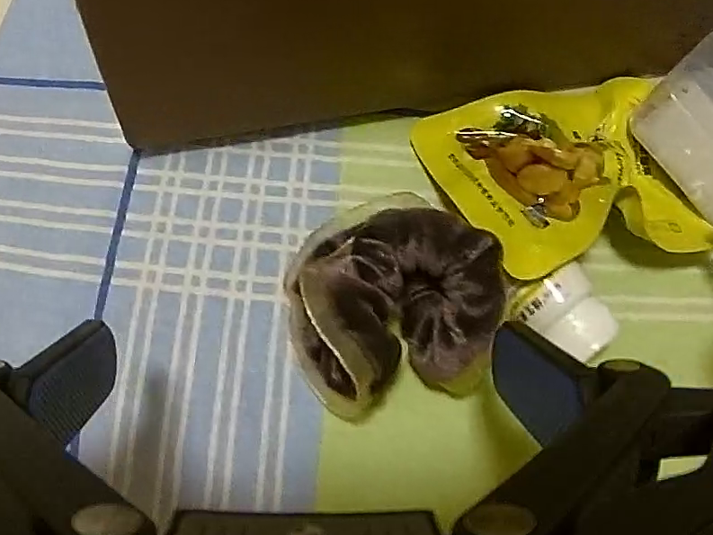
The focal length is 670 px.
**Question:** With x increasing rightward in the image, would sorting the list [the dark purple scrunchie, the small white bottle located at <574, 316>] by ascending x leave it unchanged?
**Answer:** Yes.

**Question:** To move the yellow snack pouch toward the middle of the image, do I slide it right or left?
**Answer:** Left.

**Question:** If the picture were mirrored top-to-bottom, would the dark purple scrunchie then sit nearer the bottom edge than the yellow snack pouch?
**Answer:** No.

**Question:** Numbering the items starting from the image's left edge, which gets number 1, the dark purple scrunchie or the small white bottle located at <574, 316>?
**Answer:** The dark purple scrunchie.

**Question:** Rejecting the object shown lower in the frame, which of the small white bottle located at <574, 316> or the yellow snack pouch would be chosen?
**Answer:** The yellow snack pouch.

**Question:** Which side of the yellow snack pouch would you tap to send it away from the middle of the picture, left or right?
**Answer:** Left.

